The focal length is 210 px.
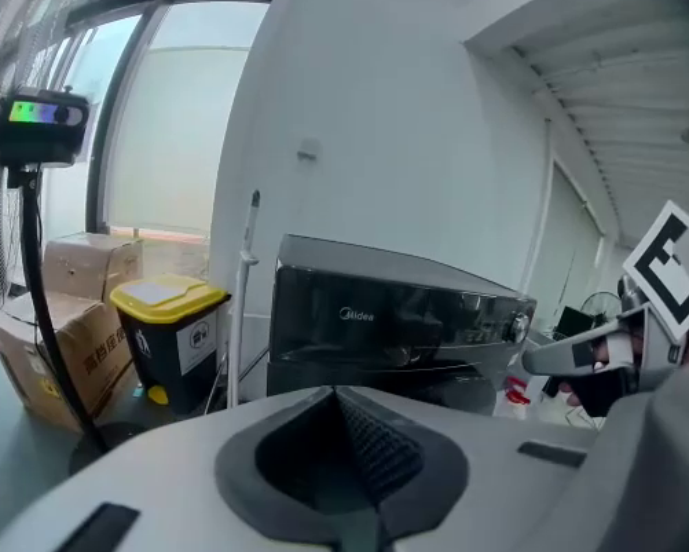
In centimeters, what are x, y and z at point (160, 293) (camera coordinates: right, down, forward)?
(-68.4, 5.9, 60.8)

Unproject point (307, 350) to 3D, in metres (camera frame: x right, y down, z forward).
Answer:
(-0.048, 0.097, 0.257)

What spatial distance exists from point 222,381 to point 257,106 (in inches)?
50.90

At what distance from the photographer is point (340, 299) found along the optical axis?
0.25 metres

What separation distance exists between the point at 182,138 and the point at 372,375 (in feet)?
4.73

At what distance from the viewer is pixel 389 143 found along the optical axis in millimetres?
937

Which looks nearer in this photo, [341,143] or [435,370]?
[435,370]

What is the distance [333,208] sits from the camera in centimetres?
94.9

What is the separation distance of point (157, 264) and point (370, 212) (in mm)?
1250

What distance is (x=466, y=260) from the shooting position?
4.172 ft

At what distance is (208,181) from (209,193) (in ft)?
0.23

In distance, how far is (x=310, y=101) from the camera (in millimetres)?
788

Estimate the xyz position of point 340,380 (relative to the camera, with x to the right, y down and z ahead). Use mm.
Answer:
(-5, 151, 278)

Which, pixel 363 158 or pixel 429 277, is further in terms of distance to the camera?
pixel 363 158

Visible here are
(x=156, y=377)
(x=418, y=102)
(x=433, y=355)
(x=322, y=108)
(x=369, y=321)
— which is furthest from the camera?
(x=418, y=102)

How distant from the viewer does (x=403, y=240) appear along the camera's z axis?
1094 mm

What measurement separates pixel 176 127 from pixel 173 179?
31.5cm

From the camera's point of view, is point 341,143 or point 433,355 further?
point 341,143

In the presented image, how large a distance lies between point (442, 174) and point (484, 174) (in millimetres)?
376

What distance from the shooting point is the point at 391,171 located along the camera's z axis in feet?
3.20

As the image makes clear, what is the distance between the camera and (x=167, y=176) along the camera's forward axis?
2.910ft

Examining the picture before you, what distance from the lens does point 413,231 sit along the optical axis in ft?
3.60

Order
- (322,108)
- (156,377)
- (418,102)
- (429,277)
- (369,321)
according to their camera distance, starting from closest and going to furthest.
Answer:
(369,321), (429,277), (156,377), (322,108), (418,102)
